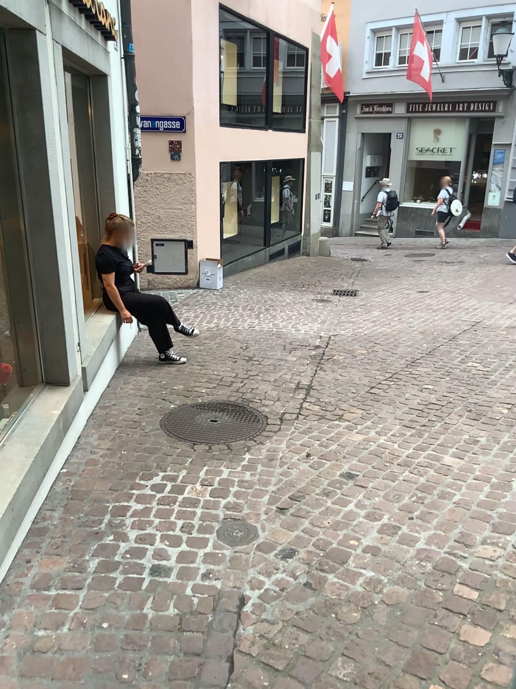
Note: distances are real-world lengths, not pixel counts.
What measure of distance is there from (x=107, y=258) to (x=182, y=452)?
211 cm

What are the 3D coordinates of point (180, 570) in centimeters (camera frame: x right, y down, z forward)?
(-32, 98, 239)

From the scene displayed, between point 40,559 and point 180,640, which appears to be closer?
point 180,640

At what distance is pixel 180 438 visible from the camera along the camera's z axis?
12.0 feet

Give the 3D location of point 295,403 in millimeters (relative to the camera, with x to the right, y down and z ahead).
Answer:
(288, 496, 4246)

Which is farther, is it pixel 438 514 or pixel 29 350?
pixel 29 350

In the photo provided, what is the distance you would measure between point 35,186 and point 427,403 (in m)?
2.93

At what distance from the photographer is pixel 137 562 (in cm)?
242

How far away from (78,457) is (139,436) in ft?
1.47

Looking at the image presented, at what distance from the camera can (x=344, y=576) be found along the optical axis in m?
2.32

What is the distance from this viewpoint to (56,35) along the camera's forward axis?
10.7 ft

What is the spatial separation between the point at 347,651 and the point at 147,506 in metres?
1.27

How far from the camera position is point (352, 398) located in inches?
169

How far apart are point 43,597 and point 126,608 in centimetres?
33

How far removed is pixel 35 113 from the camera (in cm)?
297

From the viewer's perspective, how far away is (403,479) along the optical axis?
120 inches

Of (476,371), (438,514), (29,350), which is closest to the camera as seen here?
(438,514)

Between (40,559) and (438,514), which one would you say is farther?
(438,514)

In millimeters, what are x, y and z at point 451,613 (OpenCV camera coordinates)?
(700, 994, 2055)

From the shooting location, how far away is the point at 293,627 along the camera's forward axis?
207cm

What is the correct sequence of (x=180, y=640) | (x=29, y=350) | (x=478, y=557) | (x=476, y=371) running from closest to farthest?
(x=180, y=640)
(x=478, y=557)
(x=29, y=350)
(x=476, y=371)

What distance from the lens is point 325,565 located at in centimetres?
240

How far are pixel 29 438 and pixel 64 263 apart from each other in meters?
1.02
